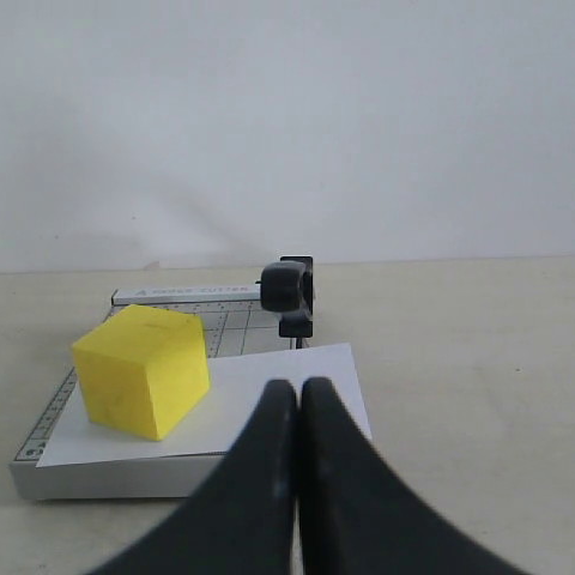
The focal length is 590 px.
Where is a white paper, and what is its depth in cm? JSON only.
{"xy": [213, 424], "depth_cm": 39.5}
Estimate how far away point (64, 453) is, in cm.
38.0
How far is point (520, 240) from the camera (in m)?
0.672
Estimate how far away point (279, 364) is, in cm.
45.2
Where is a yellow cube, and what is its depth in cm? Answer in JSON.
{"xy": [141, 362], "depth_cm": 36.2}
